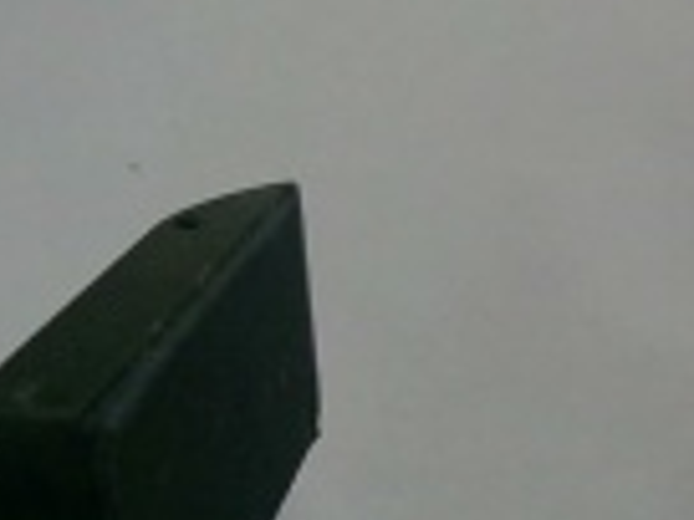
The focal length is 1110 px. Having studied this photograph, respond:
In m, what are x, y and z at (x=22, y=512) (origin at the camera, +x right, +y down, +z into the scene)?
(-0.018, 0.015, 0.072)

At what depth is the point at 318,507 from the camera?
6.07 inches

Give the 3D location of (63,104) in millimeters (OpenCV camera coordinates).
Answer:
(-48, -28, 215)

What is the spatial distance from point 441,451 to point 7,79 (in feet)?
0.39

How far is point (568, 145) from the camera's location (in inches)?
6.72

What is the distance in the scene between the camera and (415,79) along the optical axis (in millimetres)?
189

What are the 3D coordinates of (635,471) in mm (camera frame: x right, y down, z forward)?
(37, 27, 140)

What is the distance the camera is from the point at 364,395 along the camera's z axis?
16.1 centimetres

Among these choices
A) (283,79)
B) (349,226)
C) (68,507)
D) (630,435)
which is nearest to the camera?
(68,507)

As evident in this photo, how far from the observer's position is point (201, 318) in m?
0.08

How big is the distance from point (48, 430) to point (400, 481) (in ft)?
0.29

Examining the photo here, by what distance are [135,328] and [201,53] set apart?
0.452 ft

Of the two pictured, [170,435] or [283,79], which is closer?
[170,435]

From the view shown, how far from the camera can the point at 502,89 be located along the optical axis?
181 mm

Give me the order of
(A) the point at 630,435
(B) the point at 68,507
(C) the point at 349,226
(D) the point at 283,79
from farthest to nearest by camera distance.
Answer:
(D) the point at 283,79 > (C) the point at 349,226 > (A) the point at 630,435 > (B) the point at 68,507

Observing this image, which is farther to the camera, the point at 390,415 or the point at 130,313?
the point at 390,415

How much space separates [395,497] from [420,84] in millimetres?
72

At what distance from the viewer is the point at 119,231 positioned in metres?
0.19

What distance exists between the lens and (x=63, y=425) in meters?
0.07

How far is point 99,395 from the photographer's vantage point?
7.1cm

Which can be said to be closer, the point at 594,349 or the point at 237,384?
the point at 237,384

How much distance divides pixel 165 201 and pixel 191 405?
117mm
